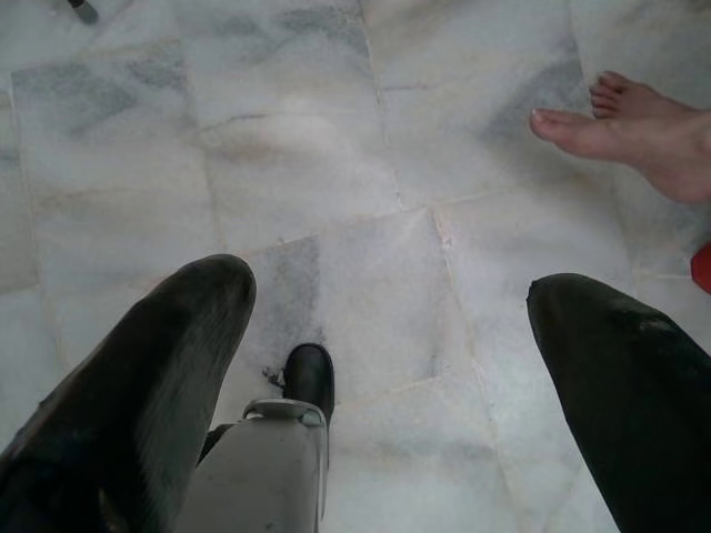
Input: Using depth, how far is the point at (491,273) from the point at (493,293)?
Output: 2.9 cm.
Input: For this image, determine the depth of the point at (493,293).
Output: 66.0 cm.
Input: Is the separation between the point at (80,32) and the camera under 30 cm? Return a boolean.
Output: False
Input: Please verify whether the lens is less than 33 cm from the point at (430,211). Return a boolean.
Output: False
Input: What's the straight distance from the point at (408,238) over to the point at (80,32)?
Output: 59.4 cm.
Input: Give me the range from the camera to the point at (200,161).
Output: 67.0 cm.
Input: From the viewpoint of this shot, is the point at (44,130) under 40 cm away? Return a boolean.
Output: False
